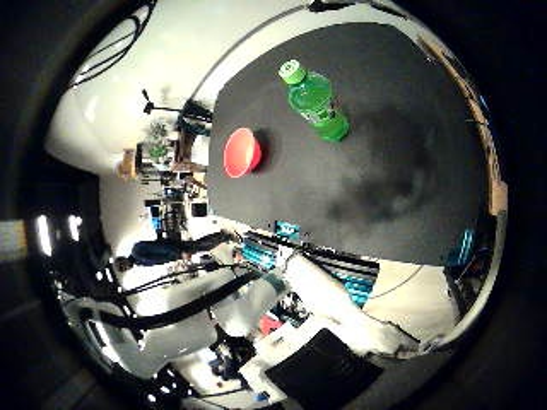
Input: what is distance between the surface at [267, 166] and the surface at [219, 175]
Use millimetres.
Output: roughly 353 mm
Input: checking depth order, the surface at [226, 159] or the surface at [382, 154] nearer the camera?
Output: the surface at [382, 154]
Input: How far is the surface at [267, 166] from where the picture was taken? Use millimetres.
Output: roughly 454 mm
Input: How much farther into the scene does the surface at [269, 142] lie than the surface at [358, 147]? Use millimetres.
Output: roughly 181 mm
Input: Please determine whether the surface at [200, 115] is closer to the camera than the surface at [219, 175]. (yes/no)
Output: no
